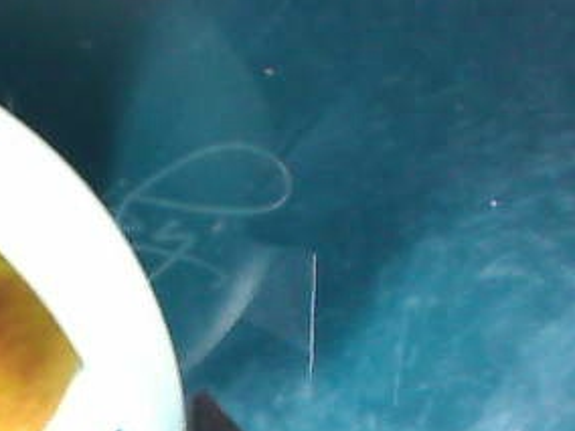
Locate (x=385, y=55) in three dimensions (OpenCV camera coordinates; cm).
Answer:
(1.5, -2.5, 14.6)

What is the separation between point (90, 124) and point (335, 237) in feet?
0.150

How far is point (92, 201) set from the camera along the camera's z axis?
0.110 metres

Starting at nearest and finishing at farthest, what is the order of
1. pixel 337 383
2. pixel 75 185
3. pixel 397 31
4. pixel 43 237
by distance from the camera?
pixel 43 237
pixel 75 185
pixel 397 31
pixel 337 383

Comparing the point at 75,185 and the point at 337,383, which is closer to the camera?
the point at 75,185

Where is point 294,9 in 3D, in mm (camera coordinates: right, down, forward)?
(1, -32, 144)

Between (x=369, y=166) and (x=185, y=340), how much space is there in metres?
0.045

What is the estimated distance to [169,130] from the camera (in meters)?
0.151

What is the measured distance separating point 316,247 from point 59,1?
59mm

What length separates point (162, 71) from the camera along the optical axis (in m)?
0.148

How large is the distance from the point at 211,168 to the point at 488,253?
0.156ft

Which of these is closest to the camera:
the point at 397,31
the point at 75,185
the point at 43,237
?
the point at 43,237

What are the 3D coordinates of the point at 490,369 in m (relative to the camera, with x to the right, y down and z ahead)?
(0.034, 0.026, 0.162)

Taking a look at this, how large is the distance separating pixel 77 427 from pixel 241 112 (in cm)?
5.7

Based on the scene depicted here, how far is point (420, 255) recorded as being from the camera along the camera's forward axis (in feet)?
0.512

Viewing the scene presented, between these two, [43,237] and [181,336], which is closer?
[43,237]

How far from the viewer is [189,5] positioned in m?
0.144

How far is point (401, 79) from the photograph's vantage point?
14.7 centimetres

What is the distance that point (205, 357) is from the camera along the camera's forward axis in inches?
6.46

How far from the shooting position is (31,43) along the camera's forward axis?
147 mm

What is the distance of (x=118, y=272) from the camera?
0.336 ft

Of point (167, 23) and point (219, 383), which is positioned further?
point (219, 383)
